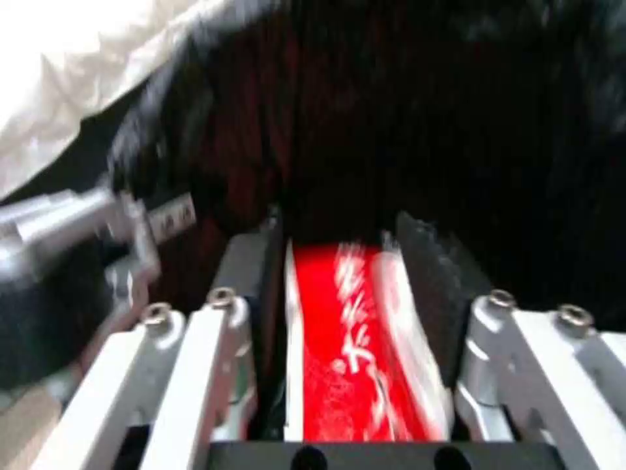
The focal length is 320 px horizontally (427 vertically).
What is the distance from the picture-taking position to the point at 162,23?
54.5cm

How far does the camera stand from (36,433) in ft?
1.916

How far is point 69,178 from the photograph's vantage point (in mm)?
540

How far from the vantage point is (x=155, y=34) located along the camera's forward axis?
54.4 cm

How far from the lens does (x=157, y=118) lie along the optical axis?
0.477ft

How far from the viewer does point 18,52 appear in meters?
0.423

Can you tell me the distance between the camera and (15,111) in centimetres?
43.6

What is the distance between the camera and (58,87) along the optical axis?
0.465 meters

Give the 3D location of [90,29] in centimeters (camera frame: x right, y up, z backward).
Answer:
(-33.6, 23.4, -47.2)

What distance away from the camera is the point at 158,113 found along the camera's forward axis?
0.476 feet
